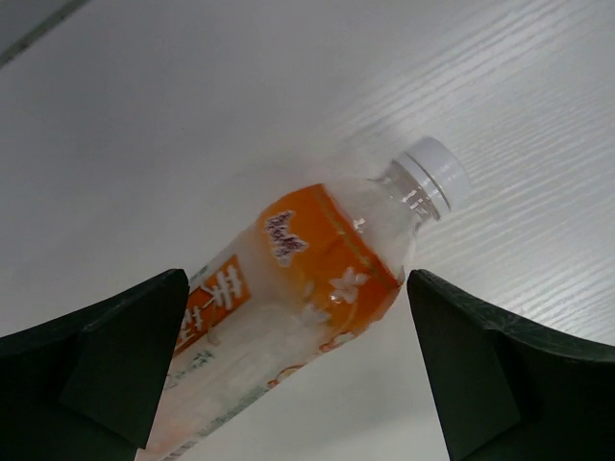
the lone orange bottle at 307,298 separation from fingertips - 0.03 m
